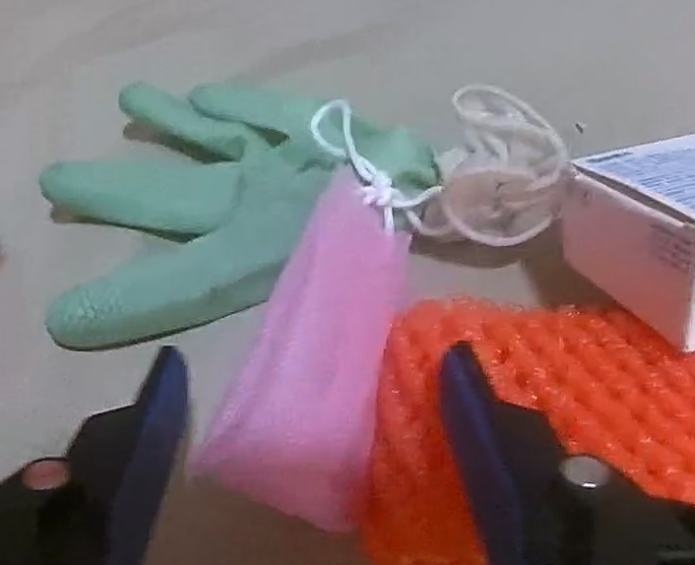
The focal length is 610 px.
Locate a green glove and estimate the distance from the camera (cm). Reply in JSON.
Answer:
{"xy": [174, 209], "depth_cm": 17.9}

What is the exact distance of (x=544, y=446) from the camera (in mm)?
89

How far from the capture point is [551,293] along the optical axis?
0.579 feet

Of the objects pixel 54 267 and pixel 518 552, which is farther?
pixel 54 267

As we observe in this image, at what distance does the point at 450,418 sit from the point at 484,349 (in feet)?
0.09

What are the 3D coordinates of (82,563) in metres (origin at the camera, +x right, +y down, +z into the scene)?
(-0.032, 0.037, 0.066)

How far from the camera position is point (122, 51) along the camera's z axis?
0.861 ft

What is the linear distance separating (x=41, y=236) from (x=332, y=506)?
0.14 meters

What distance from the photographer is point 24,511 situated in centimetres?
6.9

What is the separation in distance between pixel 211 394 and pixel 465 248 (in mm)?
88

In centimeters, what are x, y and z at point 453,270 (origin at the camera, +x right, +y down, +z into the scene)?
(3.2, -0.3, 18.3)

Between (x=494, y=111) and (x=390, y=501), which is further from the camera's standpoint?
(x=494, y=111)

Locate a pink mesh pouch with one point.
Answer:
[313,376]

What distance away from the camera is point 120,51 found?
0.862ft

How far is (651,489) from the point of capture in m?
0.11

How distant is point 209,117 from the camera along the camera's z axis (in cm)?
20.7

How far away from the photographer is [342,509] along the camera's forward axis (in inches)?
4.63

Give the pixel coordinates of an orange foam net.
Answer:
(657, 416)

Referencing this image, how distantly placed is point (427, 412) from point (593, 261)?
0.06 metres

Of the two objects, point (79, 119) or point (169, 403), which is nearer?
point (169, 403)
